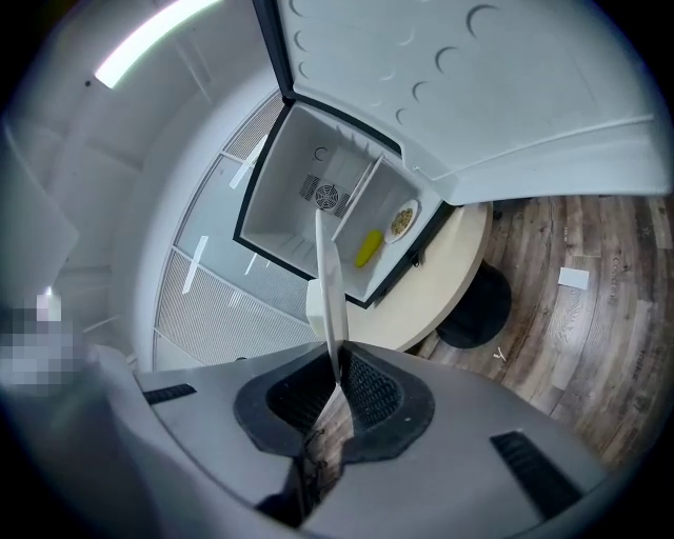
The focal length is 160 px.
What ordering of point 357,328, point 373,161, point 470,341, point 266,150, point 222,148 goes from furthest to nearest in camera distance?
point 222,148 > point 470,341 > point 357,328 > point 373,161 > point 266,150

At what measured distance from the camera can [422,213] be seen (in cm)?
38.0

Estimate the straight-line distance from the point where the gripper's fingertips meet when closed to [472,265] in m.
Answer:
0.29

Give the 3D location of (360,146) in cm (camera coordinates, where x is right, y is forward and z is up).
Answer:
(5.8, 35.8, 31.2)

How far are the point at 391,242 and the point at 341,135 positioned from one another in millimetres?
327

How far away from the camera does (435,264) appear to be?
33.6 cm

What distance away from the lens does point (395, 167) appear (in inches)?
14.53

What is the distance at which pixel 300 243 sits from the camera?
0.55m

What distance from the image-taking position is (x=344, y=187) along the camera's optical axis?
52.6 cm

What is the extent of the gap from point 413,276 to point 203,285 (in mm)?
1892

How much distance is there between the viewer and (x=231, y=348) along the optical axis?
147.1cm

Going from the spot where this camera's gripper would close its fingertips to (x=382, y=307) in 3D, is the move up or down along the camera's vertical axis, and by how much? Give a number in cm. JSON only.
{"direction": "down", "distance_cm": 7.3}

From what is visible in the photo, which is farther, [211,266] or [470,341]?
[211,266]

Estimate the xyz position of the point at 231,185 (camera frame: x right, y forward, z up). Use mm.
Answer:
(-1082, 1331, 808)

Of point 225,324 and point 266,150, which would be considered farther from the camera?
point 225,324

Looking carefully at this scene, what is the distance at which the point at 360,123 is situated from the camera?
0.789 ft

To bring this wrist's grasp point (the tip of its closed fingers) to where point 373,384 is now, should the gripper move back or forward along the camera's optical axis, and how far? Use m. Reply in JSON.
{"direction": "back", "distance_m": 0.037}

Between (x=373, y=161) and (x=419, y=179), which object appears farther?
(x=373, y=161)

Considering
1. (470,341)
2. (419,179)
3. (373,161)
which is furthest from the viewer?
(470,341)

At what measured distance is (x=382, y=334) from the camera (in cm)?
39.1

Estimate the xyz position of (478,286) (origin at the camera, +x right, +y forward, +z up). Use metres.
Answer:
(0.864, 0.791, -0.131)

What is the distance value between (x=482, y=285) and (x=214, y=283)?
2231mm

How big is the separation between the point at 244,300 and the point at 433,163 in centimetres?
171.4

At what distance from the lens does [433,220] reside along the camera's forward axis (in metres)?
0.35

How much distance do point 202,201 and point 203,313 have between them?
47.10 inches

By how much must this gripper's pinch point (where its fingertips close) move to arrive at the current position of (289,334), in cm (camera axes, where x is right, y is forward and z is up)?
(-49.6, 140.9, -64.9)

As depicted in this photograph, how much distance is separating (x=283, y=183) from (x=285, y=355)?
526mm
